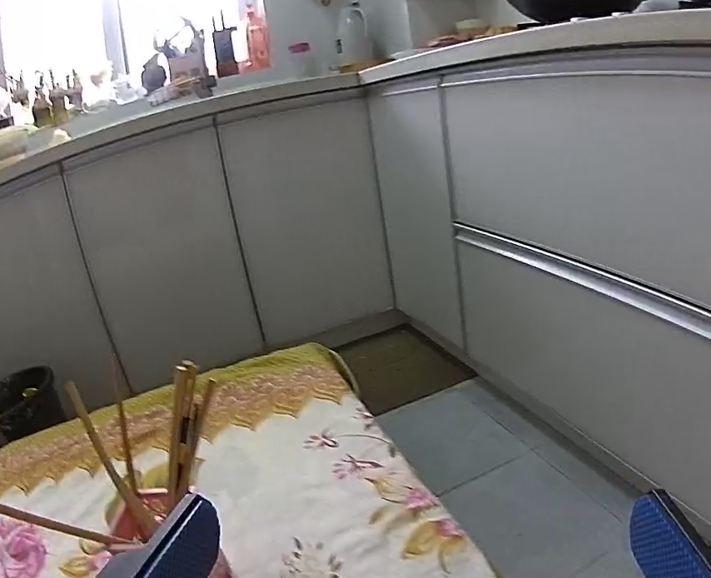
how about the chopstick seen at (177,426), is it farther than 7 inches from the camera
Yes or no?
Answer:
yes
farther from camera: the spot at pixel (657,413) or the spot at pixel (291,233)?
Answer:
the spot at pixel (291,233)
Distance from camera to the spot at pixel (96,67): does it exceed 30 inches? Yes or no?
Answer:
yes
